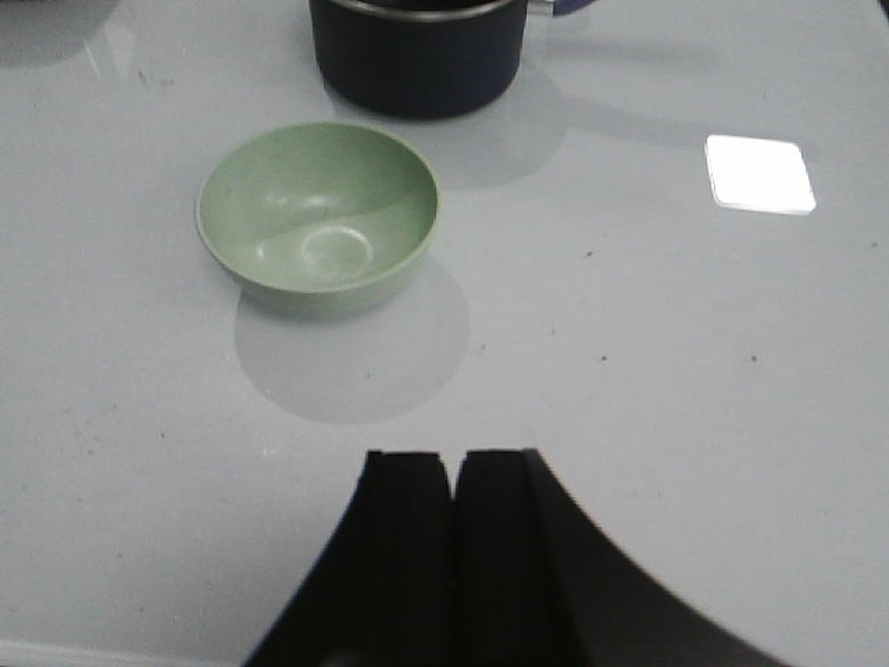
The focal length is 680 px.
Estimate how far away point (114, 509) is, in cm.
33.2
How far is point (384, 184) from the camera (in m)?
0.436
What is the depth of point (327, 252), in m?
0.435
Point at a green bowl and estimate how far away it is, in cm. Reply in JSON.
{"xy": [320, 211], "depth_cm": 45.5}
